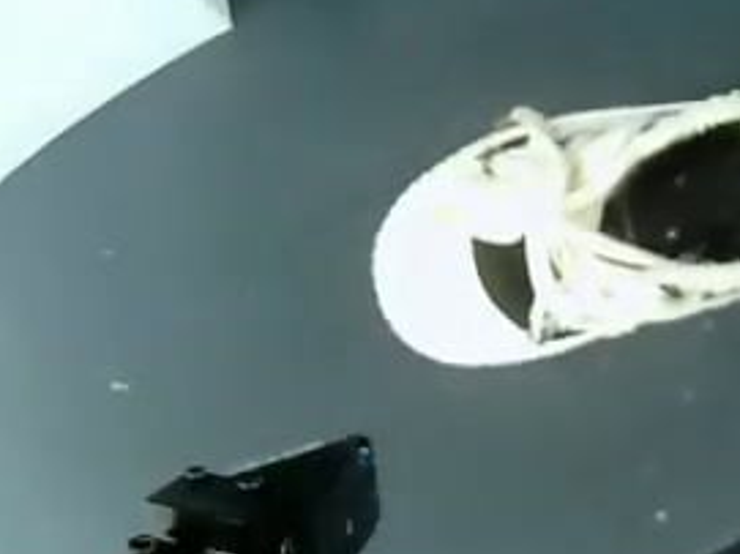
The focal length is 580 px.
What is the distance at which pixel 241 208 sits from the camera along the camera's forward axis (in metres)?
0.295

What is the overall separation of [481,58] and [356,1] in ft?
0.252

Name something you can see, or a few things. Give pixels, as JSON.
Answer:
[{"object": "shoe", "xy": [648, 219]}, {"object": "white box", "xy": [23, 17]}]

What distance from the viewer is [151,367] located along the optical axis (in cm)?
30.8

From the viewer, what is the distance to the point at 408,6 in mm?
279

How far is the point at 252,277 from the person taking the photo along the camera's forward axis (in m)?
0.294

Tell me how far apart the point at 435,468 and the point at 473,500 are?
0.083 ft

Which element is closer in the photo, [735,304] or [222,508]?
[222,508]

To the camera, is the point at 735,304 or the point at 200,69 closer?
the point at 735,304

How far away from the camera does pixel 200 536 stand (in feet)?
0.246

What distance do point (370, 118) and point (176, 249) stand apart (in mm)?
125

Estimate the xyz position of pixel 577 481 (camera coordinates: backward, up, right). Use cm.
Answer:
(-26.0, -10.3, 9.6)

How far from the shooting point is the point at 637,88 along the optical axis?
0.255m

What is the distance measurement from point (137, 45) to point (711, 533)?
39.6 centimetres

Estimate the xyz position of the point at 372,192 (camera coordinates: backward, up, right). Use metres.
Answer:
(-0.281, 0.040, 0.001)

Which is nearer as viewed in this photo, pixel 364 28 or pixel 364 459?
pixel 364 459

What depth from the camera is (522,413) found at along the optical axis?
10.47 inches

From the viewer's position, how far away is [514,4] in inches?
10.55
